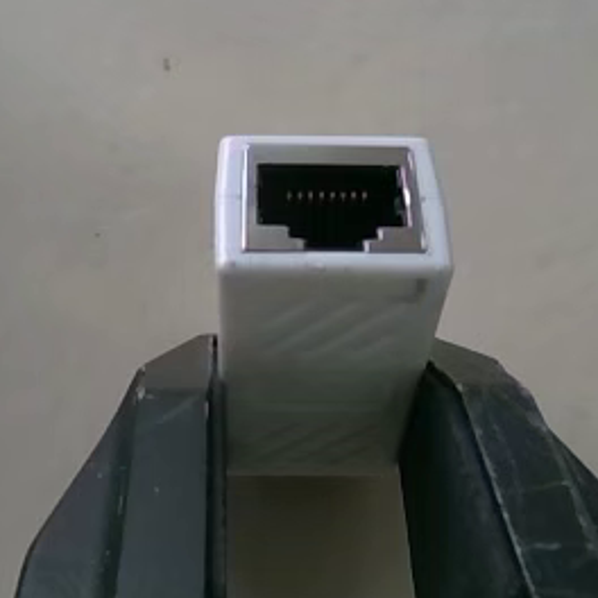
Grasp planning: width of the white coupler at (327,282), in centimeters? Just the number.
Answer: 1.9
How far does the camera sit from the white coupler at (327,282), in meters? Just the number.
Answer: 0.077
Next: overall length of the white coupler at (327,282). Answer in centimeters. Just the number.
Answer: 3.5
